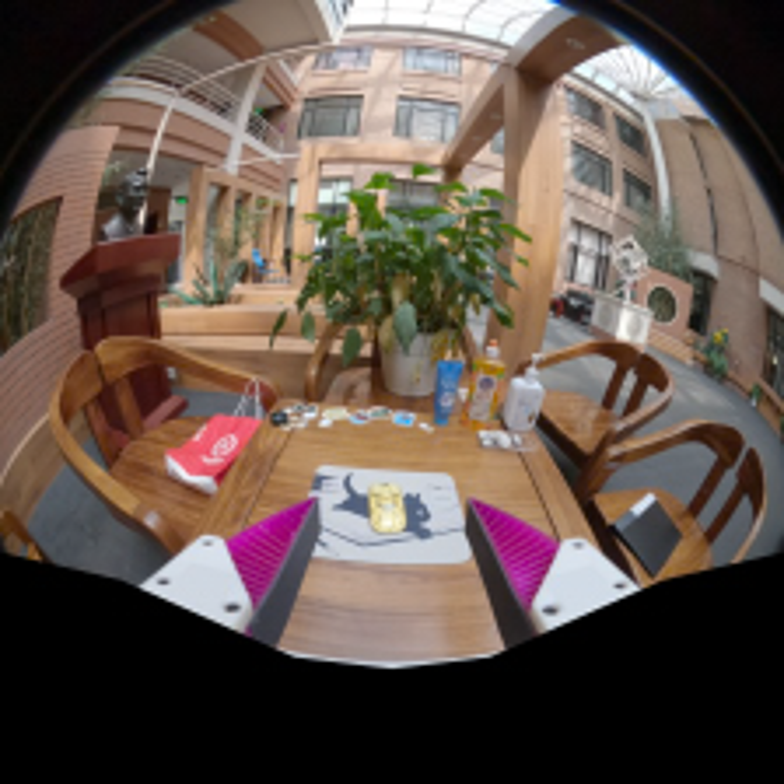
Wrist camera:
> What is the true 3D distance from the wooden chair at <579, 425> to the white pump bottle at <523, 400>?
25.2in
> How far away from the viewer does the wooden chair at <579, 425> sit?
44.1in
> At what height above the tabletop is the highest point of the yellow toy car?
0.9in
